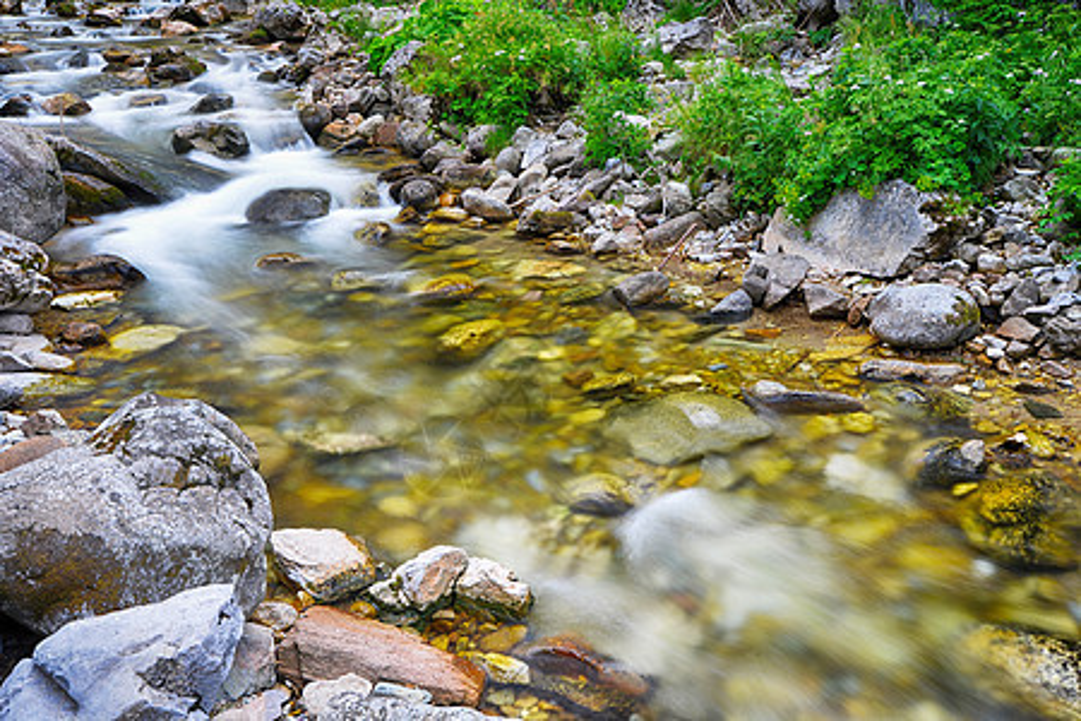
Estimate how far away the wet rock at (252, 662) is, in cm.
240.4
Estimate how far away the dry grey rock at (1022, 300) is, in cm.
490.2
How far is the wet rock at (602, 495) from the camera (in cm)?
381.8
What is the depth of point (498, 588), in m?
3.02
